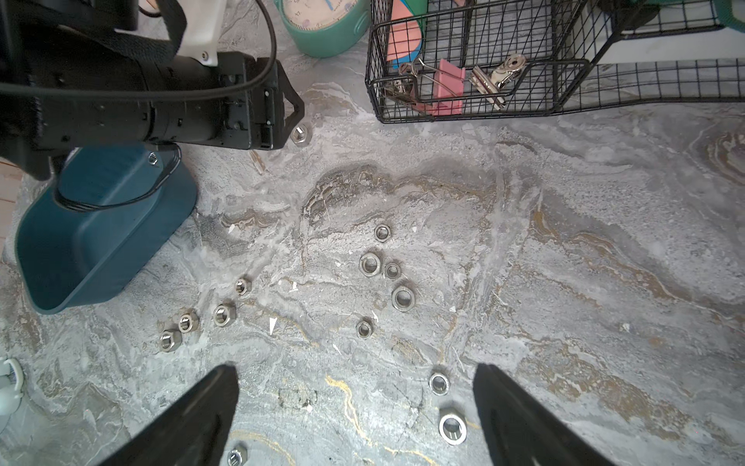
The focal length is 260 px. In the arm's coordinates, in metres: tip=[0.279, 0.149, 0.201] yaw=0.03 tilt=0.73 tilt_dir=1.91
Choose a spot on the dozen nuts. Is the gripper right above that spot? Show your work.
Dozen nuts: pixel (402, 297)
Going straight down, the gripper lands at: (406, 323)
Error right in the image ≈ -0.003 m
Error up in the image ≈ 0.025 m
Image right, in the arm's axes = (cos(yaw), sin(yaw)) = (cos(0.03), sin(0.03)) = (1.000, 0.030)
Image up, in the arm's axes = (-sin(yaw), cos(yaw)) = (-0.030, 1.000)
Move = error right × image right + error up × image up = -0.003 × (1.000, 0.030) + 0.025 × (-0.030, 1.000) = (-0.004, 0.025) m
Goal = tip + move = (0.279, 0.149) + (-0.004, 0.025) = (0.275, 0.174) m
Distance to move = √((-0.004)² + 0.025²) = 0.025 m
Lined up (within 0.02 m)? 0.025 ≥ 0.02, so no
